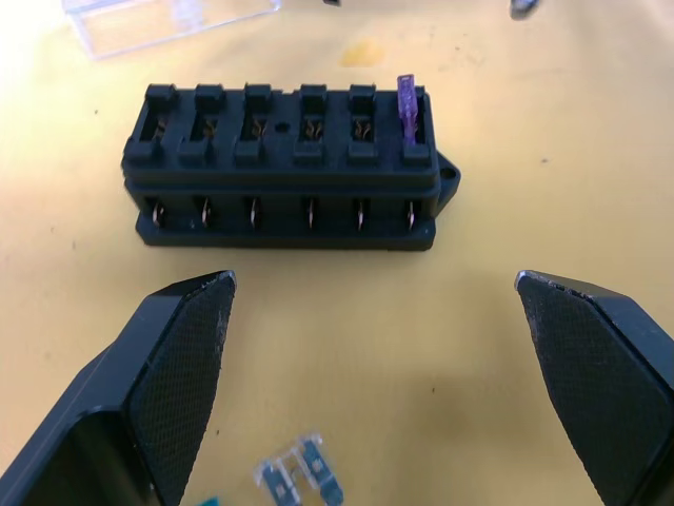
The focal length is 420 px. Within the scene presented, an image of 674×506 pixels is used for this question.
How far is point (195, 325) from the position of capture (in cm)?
7.7

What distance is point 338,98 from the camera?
4.98 inches

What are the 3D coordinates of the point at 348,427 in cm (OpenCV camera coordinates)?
(0.3, 4.6, 10.4)

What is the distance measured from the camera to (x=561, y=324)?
0.083 m

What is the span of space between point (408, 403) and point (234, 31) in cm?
16.9

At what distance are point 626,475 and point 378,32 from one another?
7.06 inches

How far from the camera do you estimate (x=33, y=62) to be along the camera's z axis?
177mm

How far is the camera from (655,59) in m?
0.175

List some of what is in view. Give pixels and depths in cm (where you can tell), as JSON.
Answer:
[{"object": "purple fuse", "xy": [405, 105], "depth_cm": 11.6}, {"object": "clear cover", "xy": [157, 21]}]

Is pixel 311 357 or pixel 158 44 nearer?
pixel 311 357

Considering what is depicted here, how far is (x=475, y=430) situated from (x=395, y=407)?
20 millimetres

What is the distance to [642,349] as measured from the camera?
6.4 centimetres

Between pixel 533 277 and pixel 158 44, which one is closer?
pixel 533 277

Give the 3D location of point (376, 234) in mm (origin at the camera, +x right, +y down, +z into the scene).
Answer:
(12, -4, 123)

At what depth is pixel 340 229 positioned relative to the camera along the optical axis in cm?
12.4

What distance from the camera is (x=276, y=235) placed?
0.408ft

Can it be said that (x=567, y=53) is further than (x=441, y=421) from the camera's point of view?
Yes

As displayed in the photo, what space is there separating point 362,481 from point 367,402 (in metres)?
0.018
